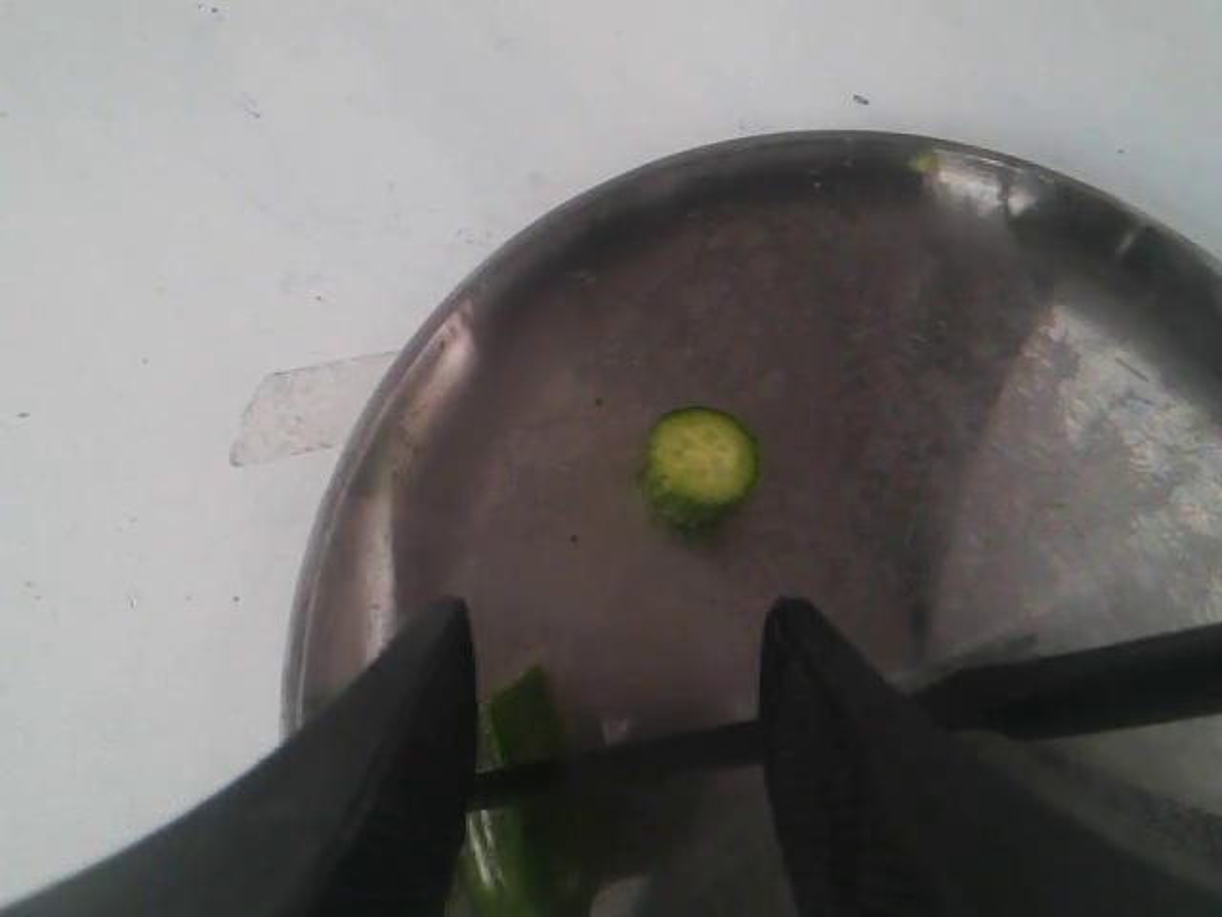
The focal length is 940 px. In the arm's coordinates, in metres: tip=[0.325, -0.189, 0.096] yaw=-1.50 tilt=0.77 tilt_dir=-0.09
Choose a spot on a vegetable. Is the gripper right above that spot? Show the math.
Vegetable: pixel (512, 853)
Spot straight below the gripper: (562, 720)
Offset right in the image ≈ -0.010 m
Offset up in the image ≈ -0.023 m
Image right, in the arm's axes = (cos(yaw), sin(yaw)) = (cos(-1.50), sin(-1.50)) = (0.071, -0.997)
Image up, in the arm's axes = (-sin(yaw), cos(yaw)) = (0.997, 0.071)
Move = offset right × image right + offset up × image up = -0.010 × (0.071, -0.997) + (-0.023) × (0.997, 0.071) = (-0.024, 0.008) m
Target = tip + move = (0.325, -0.189) + (-0.024, 0.008) = (0.301, -0.181) m
Distance to move = √((-0.024)² + 0.008²) = 0.025 m
Lined up (within 0.02 m)? 0.025 ≥ 0.02, so no
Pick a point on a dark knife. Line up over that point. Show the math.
Dark knife: pixel (669, 759)
Spot straight below the gripper: (562, 720)
Offset right in the image ≈ 0.021 m
Offset up in the image ≈ -0.007 m
Image right, in the arm's axes = (cos(yaw), sin(yaw)) = (cos(-1.50), sin(-1.50)) = (0.071, -0.997)
Image up, in the arm's axes = (-sin(yaw), cos(yaw)) = (0.997, 0.071)
Move = offset right × image right + offset up × image up = 0.021 × (0.071, -0.997) + (-0.007) × (0.997, 0.071) = (-0.005, -0.021) m
Target = tip + move = (0.325, -0.189) + (-0.005, -0.021) = (0.320, -0.210) m
Distance to move = √((-0.005)² + (-0.021)²) = 0.022 m
Lined up to begin with (within 0.02 m)? 0.022 ≥ 0.02, so no
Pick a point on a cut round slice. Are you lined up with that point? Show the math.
Cut round slice: pixel (699, 463)
Spot straight below the gripper: (562, 720)
Offset right in the image ≈ 0.027 m
Offset up in the image ≈ 0.050 m
Image right, in the arm's axes = (cos(yaw), sin(yaw)) = (cos(-1.50), sin(-1.50)) = (0.071, -0.997)
Image up, in the arm's axes = (-sin(yaw), cos(yaw)) = (0.997, 0.071)
Move = offset right × image right + offset up × image up = 0.027 × (0.071, -0.997) + 0.050 × (0.997, 0.071) = (0.052, -0.023) m
Target = tip + move = (0.325, -0.189) + (0.052, -0.023) = (0.377, -0.212) m
Distance to move = √(0.052² + (-0.023)²) = 0.057 m
Lined up (within 0.02 m)? 0.057 ≥ 0.02, so no
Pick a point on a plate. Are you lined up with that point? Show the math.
Plate: pixel (993, 442)
Spot straight below the gripper: (562, 720)
Offset right in the image ≈ 0.102 m
Offset up in the image ≈ 0.065 m
Image right, in the arm's axes = (cos(yaw), sin(yaw)) = (cos(-1.50), sin(-1.50)) = (0.071, -0.997)
Image up, in the arm's axes = (-sin(yaw), cos(yaw)) = (0.997, 0.071)
Move = offset right × image right + offset up × image up = 0.102 × (0.071, -0.997) + 0.065 × (0.997, 0.071) = (0.072, -0.097) m
Target = tip + move = (0.325, -0.189) + (0.072, -0.097) = (0.397, -0.286) m
Distance to move = √(0.072² + (-0.097)²) = 0.121 m
Lined up (within 0.02 m)? 0.121 ≥ 0.02, so no
